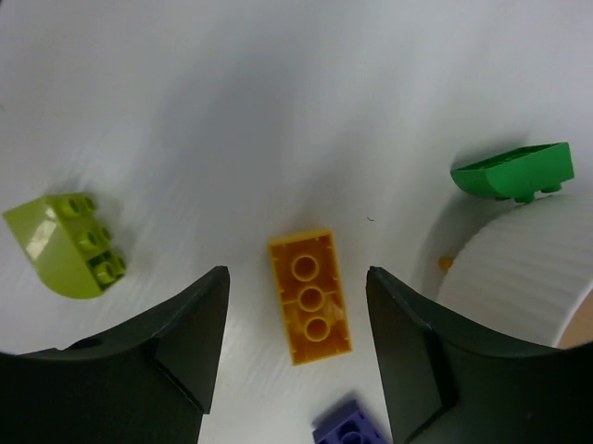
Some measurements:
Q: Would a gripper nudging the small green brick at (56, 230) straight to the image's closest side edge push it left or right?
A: Left.
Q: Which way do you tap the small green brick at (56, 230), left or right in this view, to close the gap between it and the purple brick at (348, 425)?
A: Right.
